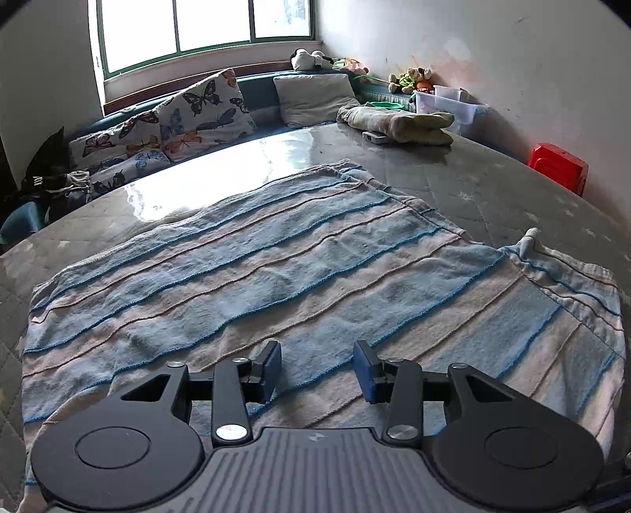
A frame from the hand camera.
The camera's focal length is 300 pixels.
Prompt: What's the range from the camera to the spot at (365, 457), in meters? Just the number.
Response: 0.049

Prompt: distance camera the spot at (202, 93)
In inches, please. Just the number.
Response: 54.7

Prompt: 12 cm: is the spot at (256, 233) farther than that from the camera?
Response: yep

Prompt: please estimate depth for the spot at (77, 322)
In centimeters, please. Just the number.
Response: 18.6

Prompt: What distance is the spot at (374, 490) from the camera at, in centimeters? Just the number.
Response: 4.0

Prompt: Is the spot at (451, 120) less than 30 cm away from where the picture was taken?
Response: nope

